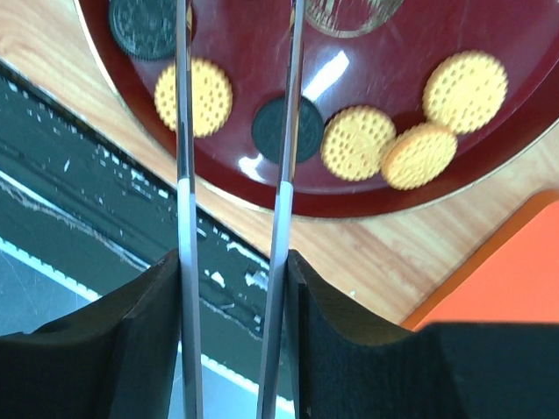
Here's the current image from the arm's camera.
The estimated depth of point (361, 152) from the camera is 25 cm.
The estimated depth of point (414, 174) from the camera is 26 cm.
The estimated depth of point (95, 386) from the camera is 6 cm.
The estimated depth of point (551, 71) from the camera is 24 cm.
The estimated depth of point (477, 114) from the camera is 24 cm.
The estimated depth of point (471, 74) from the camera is 23 cm.
